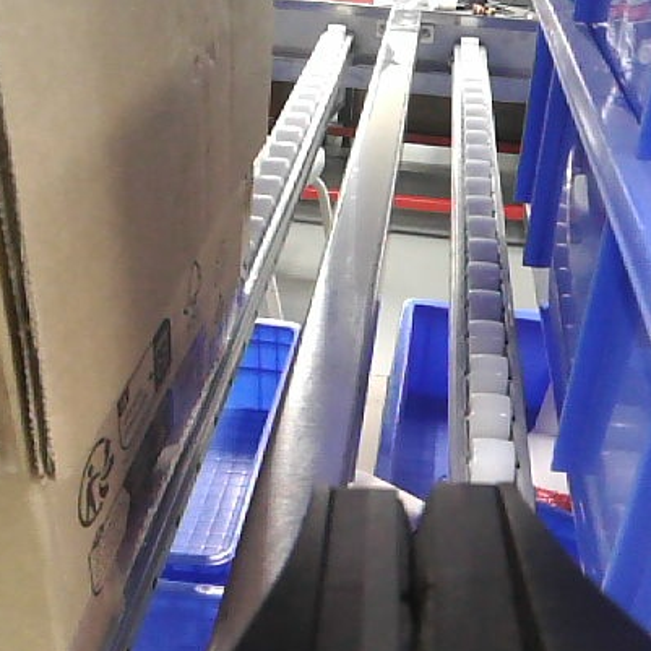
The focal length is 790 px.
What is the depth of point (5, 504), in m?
0.202
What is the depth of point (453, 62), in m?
1.017
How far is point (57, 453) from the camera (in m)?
0.205
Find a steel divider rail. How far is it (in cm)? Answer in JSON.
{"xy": [354, 297], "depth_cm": 45.9}
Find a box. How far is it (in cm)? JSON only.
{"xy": [65, 281], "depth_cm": 19.6}
